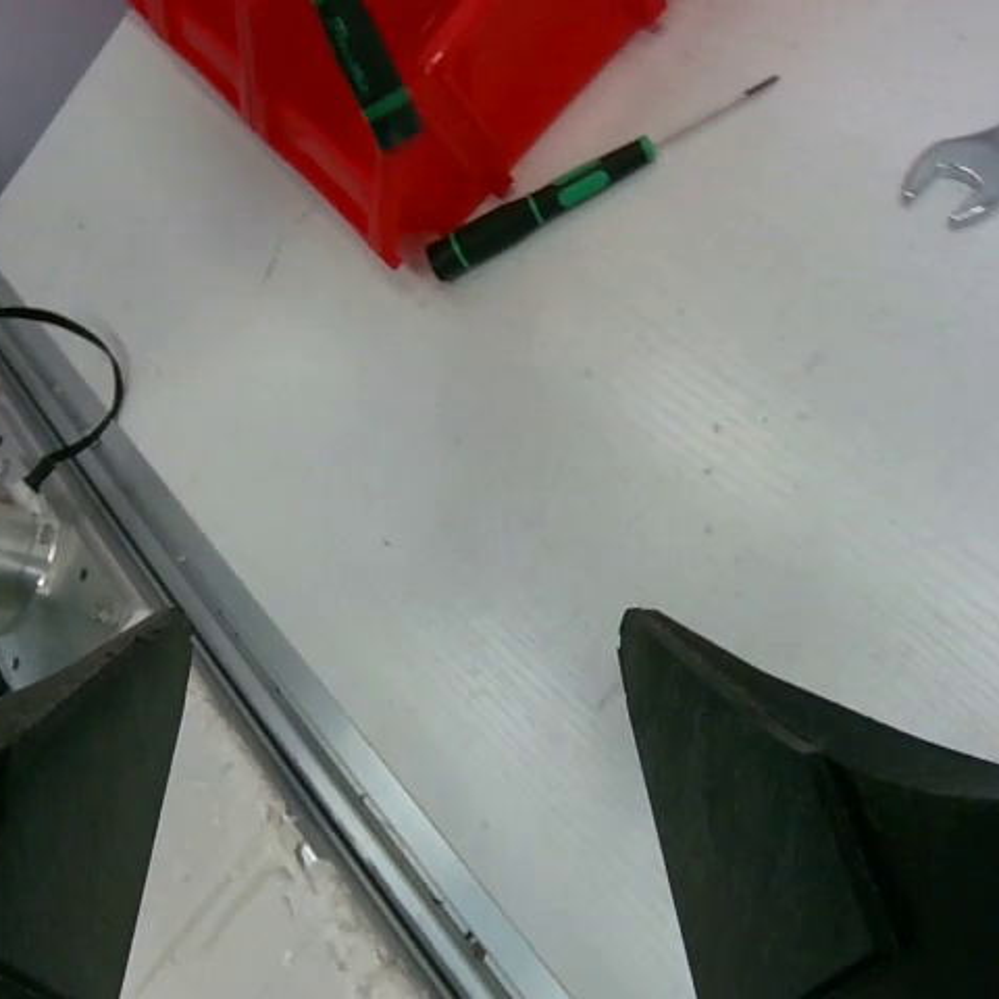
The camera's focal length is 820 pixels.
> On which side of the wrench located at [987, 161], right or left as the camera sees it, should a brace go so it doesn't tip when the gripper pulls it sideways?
left
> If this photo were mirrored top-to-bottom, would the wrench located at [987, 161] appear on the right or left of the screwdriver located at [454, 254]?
right
